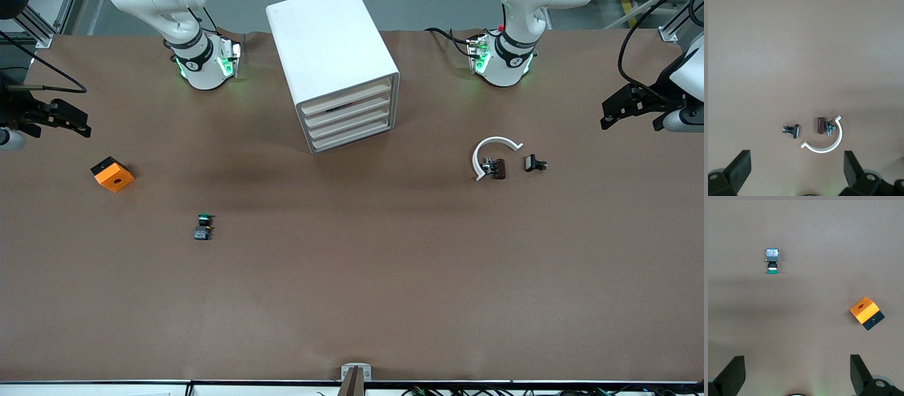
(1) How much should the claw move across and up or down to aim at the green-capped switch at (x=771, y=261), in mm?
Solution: Go 102 millimeters left and 111 millimeters up.
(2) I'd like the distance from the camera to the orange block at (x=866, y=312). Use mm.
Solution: Approximately 548 millimeters.
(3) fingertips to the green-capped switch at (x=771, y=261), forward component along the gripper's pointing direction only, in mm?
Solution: About 405 millimeters.
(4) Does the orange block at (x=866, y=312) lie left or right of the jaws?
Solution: right
